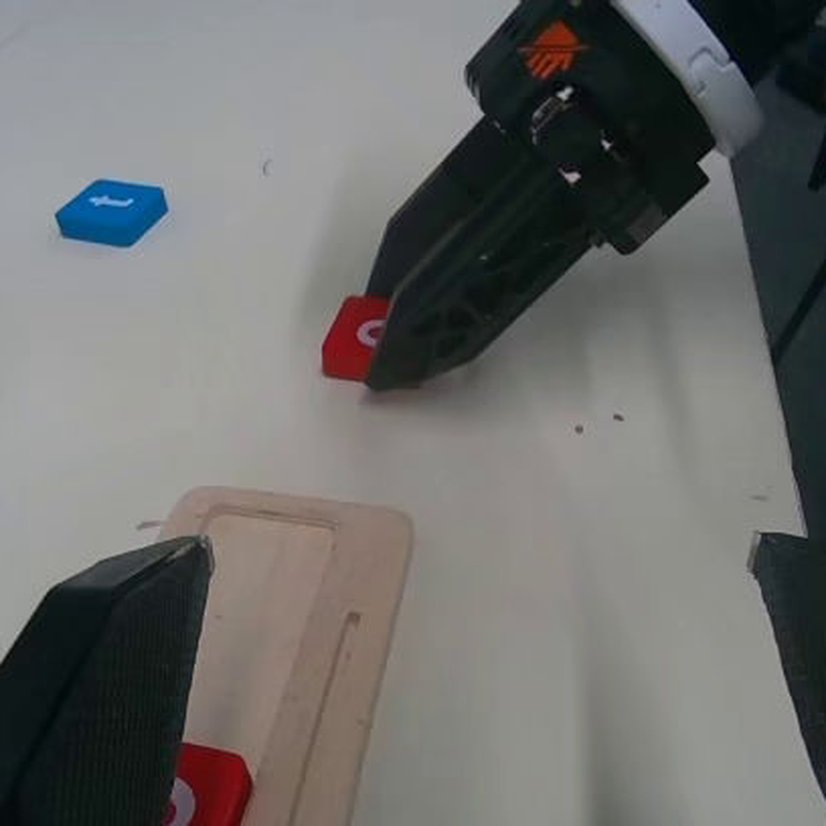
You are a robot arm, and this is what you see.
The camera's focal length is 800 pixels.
**If a scanner moves across this frame right to left, which of the blue block located at column 116, row 213 or the red block located at column 359, row 324 gets scanned earlier? Return JSON.**
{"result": "the red block"}

**If a vertical line swept across the image from right to left, which would it hit last: the blue block located at column 116, row 213 or the red block located at column 359, row 324? Return JSON.**
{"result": "the blue block"}

